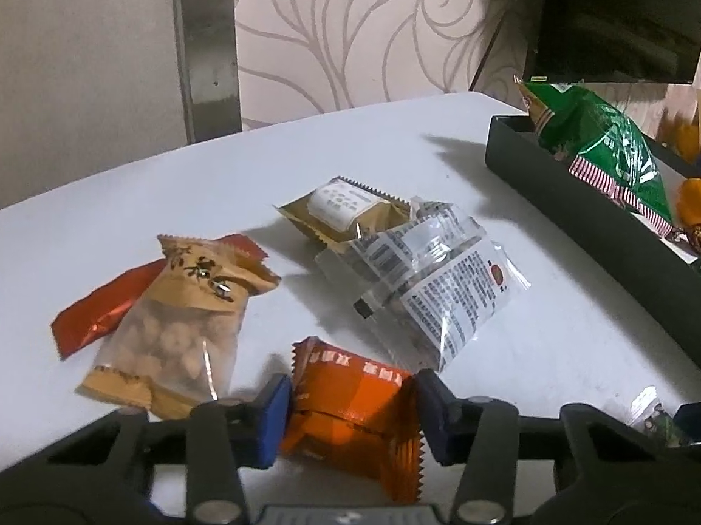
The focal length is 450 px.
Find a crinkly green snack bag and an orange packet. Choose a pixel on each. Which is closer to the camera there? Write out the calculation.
Crinkly green snack bag: at (604, 150), depth ≈ 24.4 cm
Orange packet: at (355, 413), depth ≈ 13.6 cm
Comparison: 13.6 < 24.4
Answer: orange packet
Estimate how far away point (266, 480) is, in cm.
14.6
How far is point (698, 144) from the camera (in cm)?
109.6
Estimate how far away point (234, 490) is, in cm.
6.7
